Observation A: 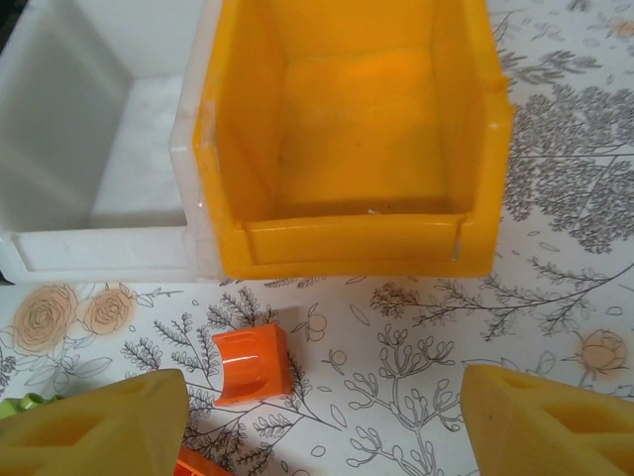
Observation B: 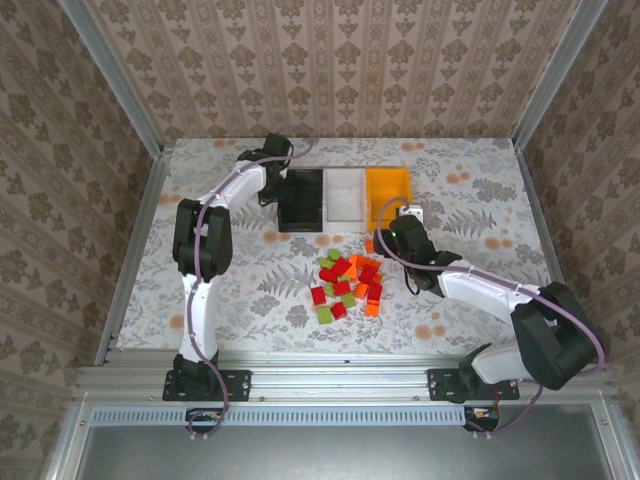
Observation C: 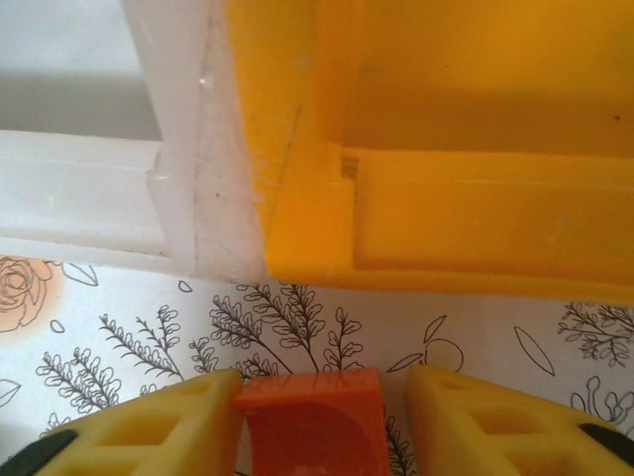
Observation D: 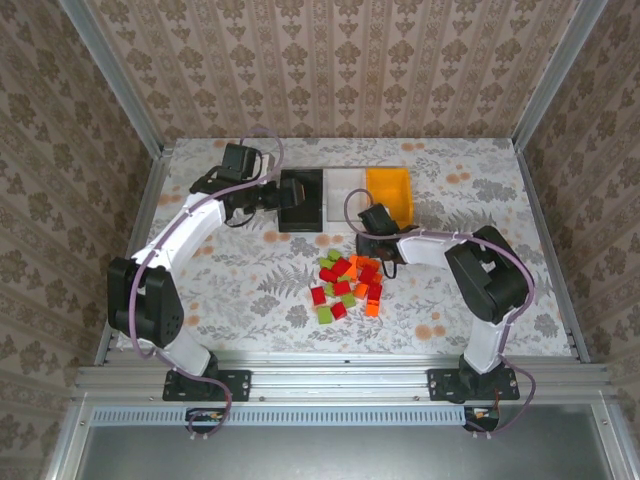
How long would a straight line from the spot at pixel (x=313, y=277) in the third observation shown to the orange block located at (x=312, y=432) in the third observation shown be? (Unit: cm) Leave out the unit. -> 3.9
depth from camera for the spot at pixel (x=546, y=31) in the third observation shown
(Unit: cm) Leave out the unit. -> 9.9
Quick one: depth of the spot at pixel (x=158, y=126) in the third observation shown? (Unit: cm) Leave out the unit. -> 10.8
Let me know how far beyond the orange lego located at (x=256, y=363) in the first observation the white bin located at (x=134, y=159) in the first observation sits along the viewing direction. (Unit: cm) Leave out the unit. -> 8.5
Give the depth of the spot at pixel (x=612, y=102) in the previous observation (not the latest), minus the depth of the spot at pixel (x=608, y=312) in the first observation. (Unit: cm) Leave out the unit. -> -8.0
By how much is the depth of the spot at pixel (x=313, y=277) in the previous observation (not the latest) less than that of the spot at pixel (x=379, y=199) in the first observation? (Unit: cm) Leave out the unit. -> 15.1
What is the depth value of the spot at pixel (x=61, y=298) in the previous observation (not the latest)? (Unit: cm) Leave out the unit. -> 10.6
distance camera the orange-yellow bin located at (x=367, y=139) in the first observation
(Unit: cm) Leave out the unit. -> 23.4
